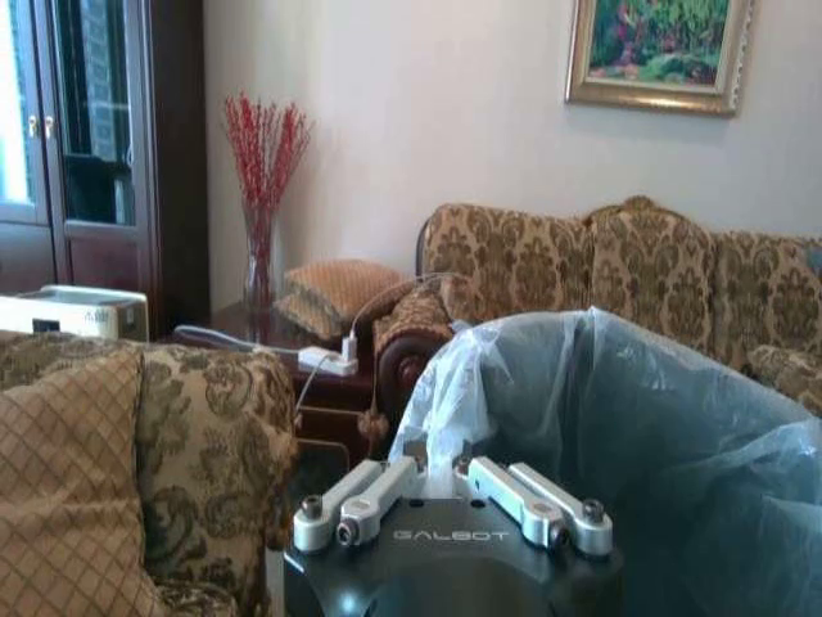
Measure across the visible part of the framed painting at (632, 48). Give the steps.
True size ~ 76.7 cm
Edges: (572, 44), (742, 58)
Size in pixels = sqrt((742 - 572)**2 + (58 - 44)**2) = 171 px
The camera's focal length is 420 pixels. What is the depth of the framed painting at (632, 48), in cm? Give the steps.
Depth = focal length * true size / size in pixels = 420 * 76.7 / 171 = 188.4 cm
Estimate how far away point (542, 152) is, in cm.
200.7
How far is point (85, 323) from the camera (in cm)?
144.3
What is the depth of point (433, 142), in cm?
202.3
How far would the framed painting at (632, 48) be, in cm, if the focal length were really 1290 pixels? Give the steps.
Depth = focal length * true size / size in pixels = 1290 * 76.7 / 171 = 578.6 cm
